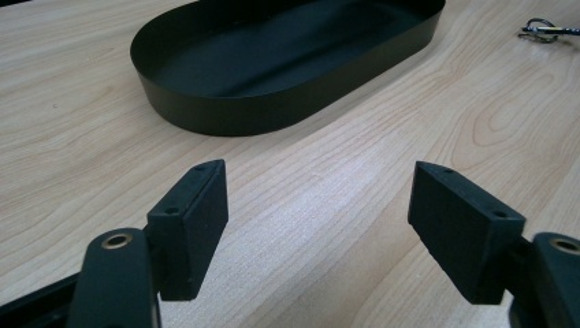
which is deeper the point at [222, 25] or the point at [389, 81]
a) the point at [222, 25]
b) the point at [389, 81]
a

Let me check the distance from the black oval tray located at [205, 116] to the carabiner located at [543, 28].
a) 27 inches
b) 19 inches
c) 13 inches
c

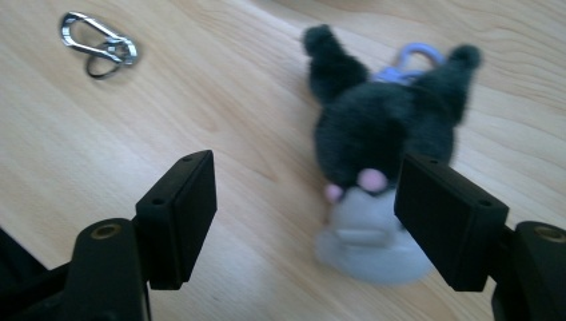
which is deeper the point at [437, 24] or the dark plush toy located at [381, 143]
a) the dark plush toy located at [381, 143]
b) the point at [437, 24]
b

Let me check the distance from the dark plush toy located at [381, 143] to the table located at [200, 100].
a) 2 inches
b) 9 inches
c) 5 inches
c

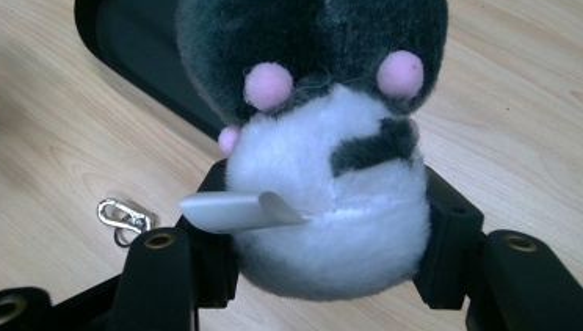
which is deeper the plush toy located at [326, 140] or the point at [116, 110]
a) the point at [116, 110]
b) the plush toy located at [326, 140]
a

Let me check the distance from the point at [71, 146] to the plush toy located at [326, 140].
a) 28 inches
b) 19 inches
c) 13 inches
c

